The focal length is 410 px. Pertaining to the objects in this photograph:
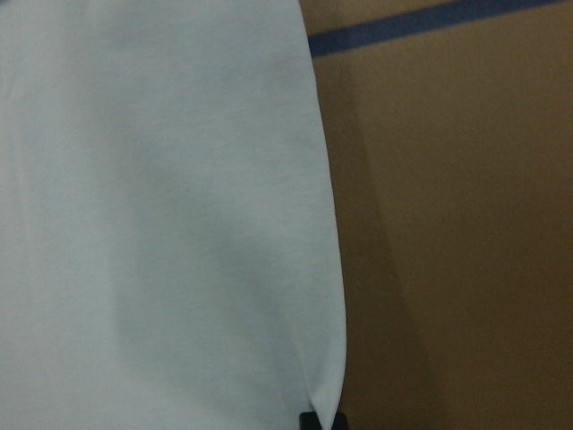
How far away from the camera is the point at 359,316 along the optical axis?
0.164 meters

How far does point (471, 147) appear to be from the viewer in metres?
0.160

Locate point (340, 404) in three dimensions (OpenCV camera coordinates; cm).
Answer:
(2.1, 7.5, 16.4)

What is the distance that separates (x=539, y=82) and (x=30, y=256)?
0.735ft

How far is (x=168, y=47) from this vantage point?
179mm

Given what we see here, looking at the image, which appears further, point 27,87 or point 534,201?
point 27,87

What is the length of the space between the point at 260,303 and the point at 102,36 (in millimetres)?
135

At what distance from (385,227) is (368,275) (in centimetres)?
2.0

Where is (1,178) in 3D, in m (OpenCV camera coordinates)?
(-0.132, -0.016, 0.190)

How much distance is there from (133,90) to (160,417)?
138 mm

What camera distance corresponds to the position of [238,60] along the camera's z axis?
176 mm

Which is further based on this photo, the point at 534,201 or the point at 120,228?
the point at 120,228

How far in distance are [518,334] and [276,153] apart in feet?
0.381

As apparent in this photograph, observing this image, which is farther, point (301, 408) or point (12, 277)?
point (12, 277)

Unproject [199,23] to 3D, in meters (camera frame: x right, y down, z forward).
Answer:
(-0.038, -0.081, 0.177)

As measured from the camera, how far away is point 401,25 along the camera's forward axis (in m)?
0.166

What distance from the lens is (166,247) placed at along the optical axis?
0.176 meters

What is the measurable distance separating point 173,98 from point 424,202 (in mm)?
114

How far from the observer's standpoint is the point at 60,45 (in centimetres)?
18.6

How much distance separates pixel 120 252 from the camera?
17.9 centimetres

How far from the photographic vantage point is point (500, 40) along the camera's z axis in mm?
160
